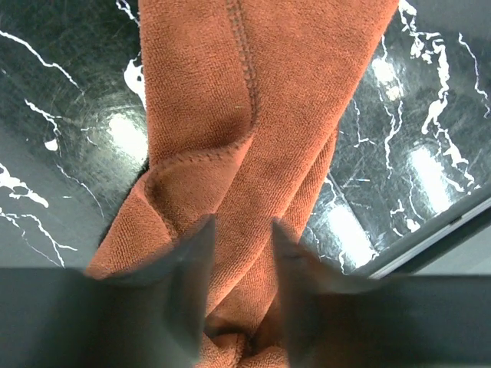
the brown towel at [251, 80] axial distance ahead of gripper (inches): 2.1
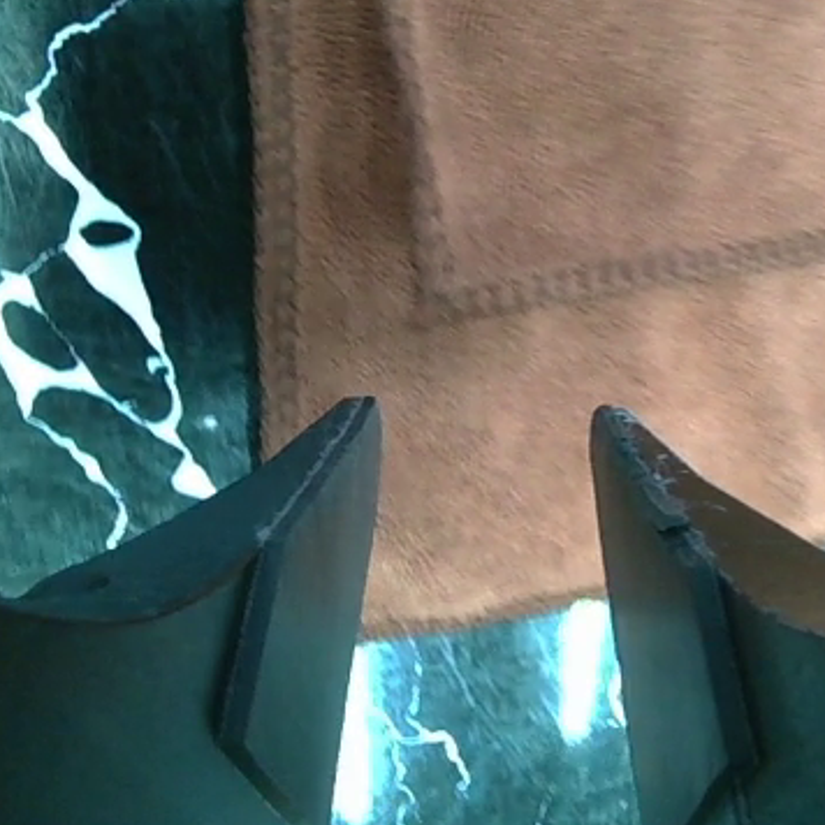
the brown towel at [768, 100] axial distance ahead of gripper (inches): 2.2
